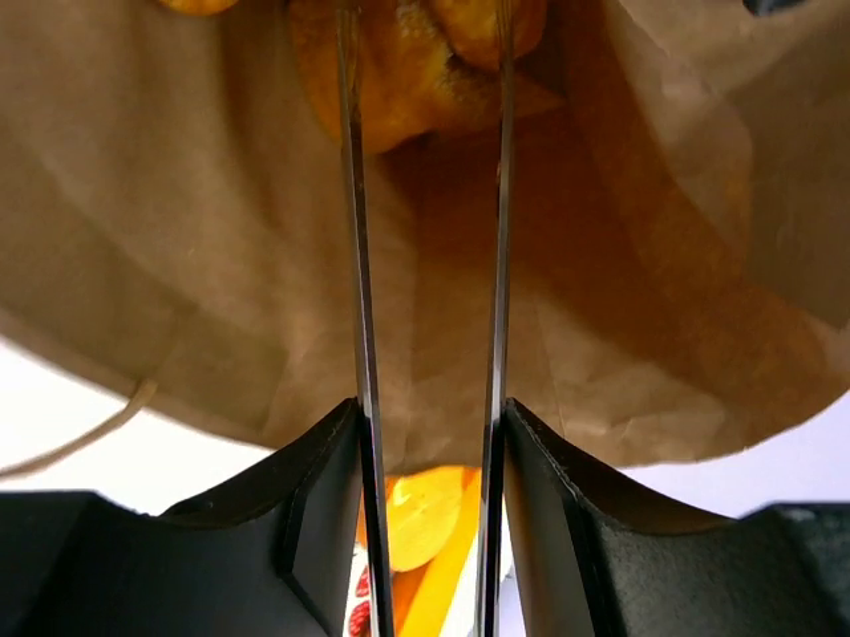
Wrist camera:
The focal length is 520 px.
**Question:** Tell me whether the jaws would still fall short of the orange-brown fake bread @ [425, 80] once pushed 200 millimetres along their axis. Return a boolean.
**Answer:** false

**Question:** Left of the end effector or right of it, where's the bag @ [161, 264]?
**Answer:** left

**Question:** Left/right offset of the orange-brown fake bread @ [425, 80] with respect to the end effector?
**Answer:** left by 3 millimetres

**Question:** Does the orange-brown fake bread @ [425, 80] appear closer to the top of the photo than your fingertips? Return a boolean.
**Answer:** true

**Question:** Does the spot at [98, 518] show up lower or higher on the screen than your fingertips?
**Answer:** lower

